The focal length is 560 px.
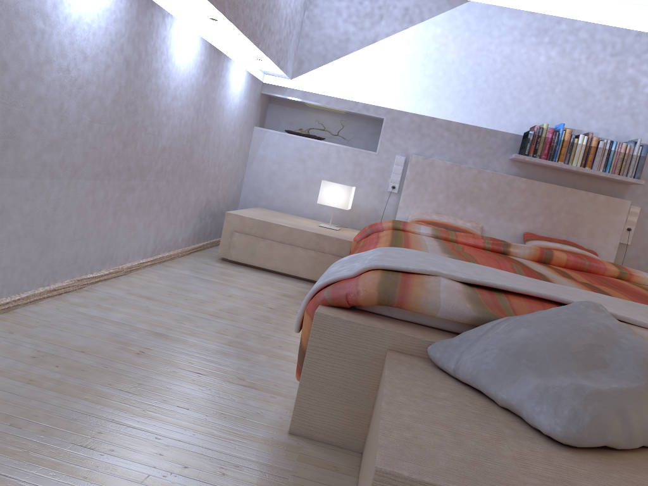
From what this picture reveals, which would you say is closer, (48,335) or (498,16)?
(48,335)

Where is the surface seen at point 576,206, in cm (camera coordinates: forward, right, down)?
(418, 188, -27)

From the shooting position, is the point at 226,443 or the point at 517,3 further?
the point at 517,3

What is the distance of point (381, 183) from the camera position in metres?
4.47

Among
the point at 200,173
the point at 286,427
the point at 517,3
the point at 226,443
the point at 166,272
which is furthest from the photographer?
the point at 517,3

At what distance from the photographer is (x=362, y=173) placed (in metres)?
4.48

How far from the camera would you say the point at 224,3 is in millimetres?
2773

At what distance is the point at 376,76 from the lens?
14.4 feet

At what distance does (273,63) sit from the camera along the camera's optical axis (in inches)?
154

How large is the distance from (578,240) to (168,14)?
3.23 meters

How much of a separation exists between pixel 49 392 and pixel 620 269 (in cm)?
301

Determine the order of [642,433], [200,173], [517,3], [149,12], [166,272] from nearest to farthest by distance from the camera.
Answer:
[642,433], [149,12], [166,272], [200,173], [517,3]

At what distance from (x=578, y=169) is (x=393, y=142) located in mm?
1363

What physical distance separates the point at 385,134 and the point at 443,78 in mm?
607

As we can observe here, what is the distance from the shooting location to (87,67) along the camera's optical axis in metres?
2.17

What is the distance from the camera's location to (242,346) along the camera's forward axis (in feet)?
7.17

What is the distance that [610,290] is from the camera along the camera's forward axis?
94.4 inches

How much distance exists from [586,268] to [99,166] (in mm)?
2652

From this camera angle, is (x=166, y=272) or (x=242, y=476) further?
(x=166, y=272)

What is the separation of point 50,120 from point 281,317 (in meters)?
1.31

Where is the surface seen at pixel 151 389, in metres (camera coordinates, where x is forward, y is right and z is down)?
(1.65, -0.51, 0.43)

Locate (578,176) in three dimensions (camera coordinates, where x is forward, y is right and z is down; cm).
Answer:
(425, 193, -51)

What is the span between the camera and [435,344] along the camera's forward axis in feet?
4.80
